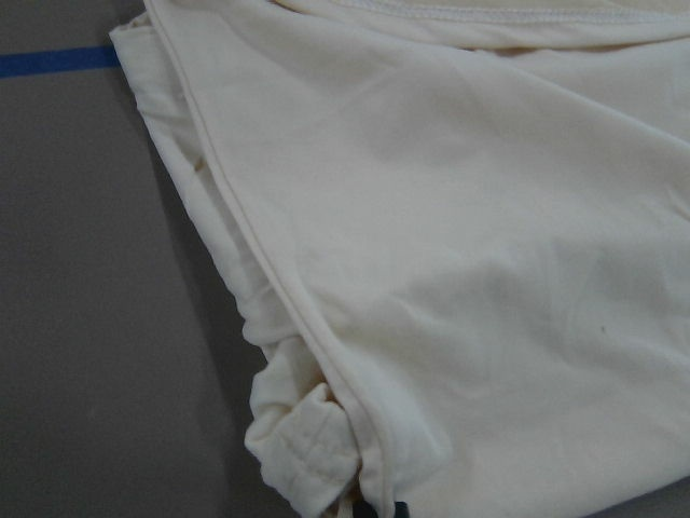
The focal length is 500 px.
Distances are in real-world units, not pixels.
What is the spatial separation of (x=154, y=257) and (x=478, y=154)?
0.443 feet

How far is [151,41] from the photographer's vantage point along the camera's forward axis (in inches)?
7.74

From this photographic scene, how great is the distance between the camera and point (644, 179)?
21.5cm

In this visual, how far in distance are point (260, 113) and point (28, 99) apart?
8.9 centimetres

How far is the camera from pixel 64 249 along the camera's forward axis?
0.180 metres

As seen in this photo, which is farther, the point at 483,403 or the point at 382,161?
the point at 382,161

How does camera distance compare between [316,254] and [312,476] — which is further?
[316,254]

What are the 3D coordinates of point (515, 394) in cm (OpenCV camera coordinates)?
(6.3, 4.9, 18.6)

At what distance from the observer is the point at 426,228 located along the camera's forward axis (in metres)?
0.192

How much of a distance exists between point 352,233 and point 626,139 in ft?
0.426

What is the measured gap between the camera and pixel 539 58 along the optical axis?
0.226m

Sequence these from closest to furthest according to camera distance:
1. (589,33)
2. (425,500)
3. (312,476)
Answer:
(312,476), (425,500), (589,33)

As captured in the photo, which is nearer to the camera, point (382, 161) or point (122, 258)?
point (122, 258)

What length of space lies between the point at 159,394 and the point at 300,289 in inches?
2.46

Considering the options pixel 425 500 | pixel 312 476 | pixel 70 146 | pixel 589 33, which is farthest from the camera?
pixel 589 33

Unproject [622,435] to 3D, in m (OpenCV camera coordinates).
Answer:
(0.105, 0.066, 0.190)

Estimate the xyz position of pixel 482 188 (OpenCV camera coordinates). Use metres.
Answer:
(0.056, -0.030, 0.205)

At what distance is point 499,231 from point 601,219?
4.7 centimetres

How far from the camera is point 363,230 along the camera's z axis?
7.36 inches

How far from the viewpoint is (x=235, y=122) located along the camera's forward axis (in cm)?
19.2

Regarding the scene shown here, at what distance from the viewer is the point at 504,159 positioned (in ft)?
0.690

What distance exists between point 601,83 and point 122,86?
206 millimetres

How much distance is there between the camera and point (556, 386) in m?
0.191
